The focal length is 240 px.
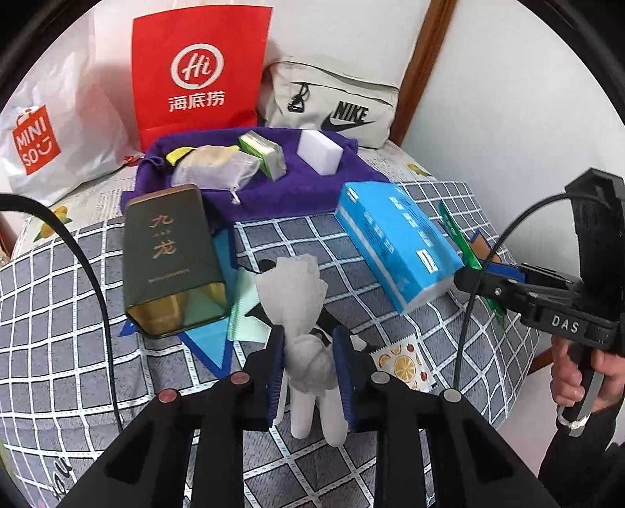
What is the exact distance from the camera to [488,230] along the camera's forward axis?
1.363 ft

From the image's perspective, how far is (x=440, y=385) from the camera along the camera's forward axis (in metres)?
0.200

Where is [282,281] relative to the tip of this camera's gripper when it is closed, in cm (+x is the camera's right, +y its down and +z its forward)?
(-1.6, -2.9, 1.3)

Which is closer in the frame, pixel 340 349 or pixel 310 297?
pixel 340 349

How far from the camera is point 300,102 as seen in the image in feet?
1.228

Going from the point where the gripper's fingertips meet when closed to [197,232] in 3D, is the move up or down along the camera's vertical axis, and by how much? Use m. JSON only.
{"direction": "up", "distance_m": 0.065}

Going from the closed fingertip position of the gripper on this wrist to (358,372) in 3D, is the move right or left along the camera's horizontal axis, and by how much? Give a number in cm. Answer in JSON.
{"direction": "right", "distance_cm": 1.8}

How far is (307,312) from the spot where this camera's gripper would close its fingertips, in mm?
12

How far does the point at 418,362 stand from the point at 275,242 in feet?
0.645

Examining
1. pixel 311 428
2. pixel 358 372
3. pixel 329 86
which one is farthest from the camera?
pixel 329 86

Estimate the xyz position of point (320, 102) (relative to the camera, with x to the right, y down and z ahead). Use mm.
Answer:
(24, -326, 379)

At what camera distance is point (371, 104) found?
1.405 ft

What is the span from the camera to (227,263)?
0.767 feet

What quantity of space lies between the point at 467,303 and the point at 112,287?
40.8cm

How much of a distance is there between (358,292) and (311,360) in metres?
0.151

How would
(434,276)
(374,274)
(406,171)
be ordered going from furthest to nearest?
(406,171) → (374,274) → (434,276)

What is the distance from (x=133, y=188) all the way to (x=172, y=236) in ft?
0.710

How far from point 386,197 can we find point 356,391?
0.800 ft

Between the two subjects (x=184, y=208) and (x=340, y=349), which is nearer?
(x=340, y=349)

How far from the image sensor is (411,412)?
0.056 m

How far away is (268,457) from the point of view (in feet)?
0.456

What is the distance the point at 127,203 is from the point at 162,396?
0.199 m

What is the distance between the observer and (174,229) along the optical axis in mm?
168

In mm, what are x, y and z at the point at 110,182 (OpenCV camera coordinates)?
(-320, -144, 269)

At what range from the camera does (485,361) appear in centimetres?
20.6

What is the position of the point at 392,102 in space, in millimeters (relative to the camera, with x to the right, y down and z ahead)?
(209, -418, 461)

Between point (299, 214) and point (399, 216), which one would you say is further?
point (299, 214)
